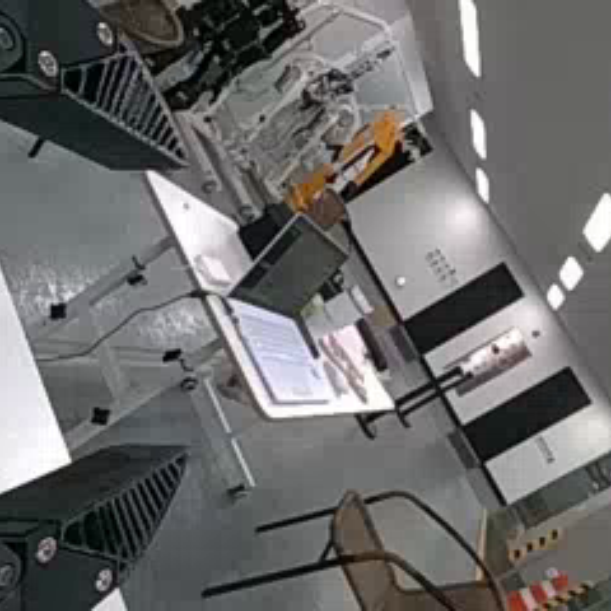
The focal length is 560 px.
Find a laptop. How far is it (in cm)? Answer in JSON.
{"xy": [301, 260], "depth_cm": 125.5}
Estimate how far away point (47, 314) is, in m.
1.785
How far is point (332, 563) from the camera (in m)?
1.580
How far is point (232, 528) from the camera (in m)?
2.009
